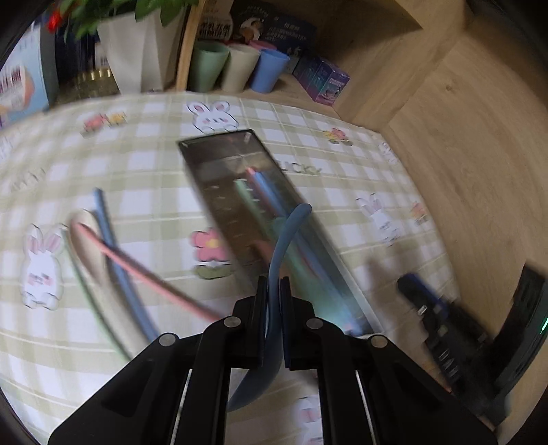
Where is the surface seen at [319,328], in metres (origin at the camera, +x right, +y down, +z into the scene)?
(0.018, 0.039, 0.073)

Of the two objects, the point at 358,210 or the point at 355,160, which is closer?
the point at 358,210

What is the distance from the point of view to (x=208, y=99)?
0.309 metres

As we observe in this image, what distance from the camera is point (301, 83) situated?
1.765 ft

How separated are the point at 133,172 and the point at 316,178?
24.8 centimetres

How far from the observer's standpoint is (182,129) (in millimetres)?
255

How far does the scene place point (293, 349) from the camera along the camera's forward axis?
68 mm

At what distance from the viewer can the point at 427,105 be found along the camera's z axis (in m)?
0.364

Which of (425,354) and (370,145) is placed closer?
(425,354)

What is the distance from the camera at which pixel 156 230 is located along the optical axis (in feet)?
0.604

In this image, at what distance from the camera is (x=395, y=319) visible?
23.7 centimetres

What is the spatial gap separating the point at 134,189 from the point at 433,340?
0.298 m

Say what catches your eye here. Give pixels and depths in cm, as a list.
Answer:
- blue chopstick [116,267]: 15.1 cm
- pink chopstick [147,274]: 16.3 cm

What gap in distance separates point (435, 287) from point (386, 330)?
18.8cm

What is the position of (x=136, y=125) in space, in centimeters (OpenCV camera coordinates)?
(-19.6, -14.7, 23.1)

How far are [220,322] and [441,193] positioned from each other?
1.783ft

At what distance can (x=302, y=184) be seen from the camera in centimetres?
28.5

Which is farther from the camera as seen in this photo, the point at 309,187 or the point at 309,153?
the point at 309,153
